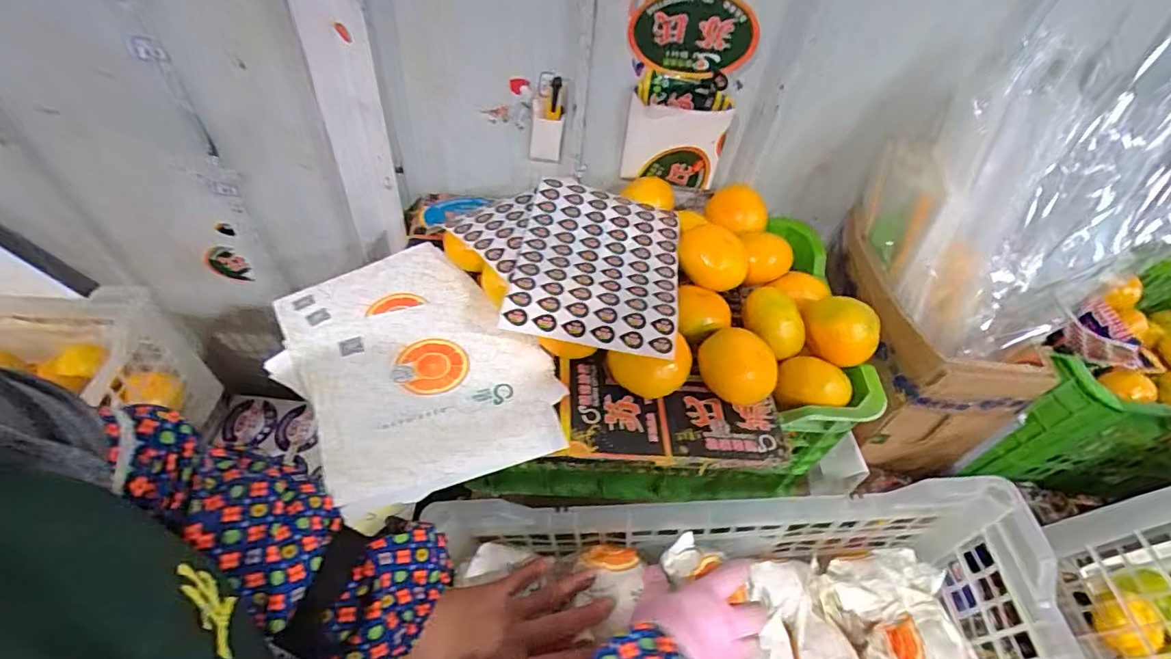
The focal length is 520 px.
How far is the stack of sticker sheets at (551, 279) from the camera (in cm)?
52.7
